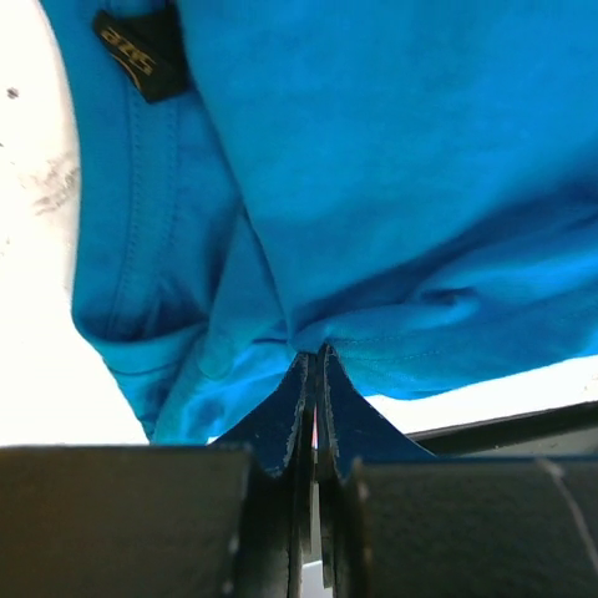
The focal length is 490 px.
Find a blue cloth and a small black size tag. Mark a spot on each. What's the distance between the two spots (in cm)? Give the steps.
Blue cloth: at (459, 192), depth ≈ 14.5 cm
Small black size tag: at (146, 44), depth ≈ 9.7 cm
Gap across the image ≈ 7.8 cm
Depth gap = 14.5 - 9.7 = 4.8 cm
Straight-line distance = √(gap across the image² + depth gap²) = √(7.8² + 4.8²) = 9.2 cm
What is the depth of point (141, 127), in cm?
11.0
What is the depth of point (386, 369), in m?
0.174
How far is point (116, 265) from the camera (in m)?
0.135
